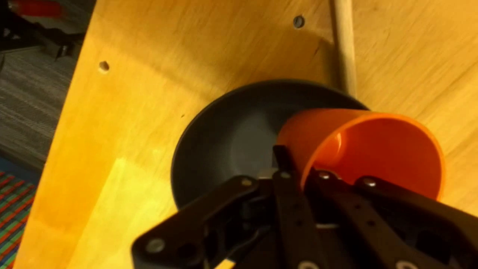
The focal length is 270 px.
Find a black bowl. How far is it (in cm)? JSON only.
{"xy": [242, 146], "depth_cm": 26.9}
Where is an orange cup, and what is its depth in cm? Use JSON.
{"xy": [361, 151], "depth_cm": 19.9}
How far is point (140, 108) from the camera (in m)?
0.267
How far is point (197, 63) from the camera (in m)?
0.242
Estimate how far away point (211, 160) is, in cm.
25.4
